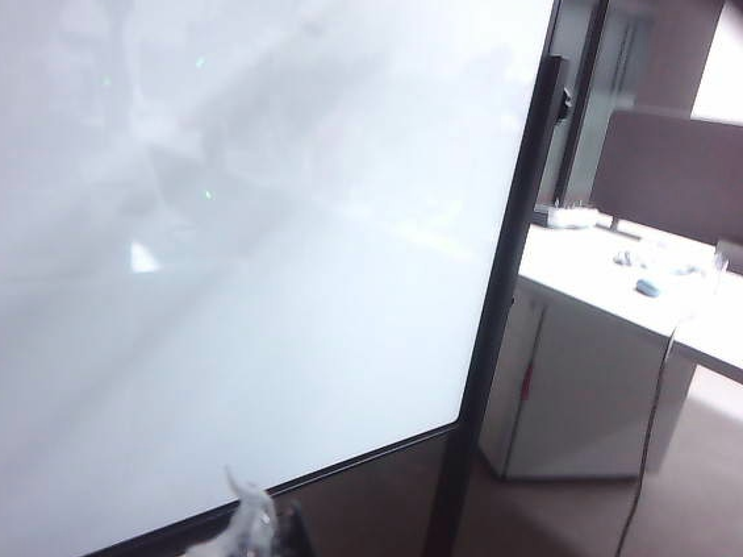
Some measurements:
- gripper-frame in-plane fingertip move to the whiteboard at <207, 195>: Left: 0.097 metres / down: 0.091 metres
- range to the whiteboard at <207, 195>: 0.485 metres
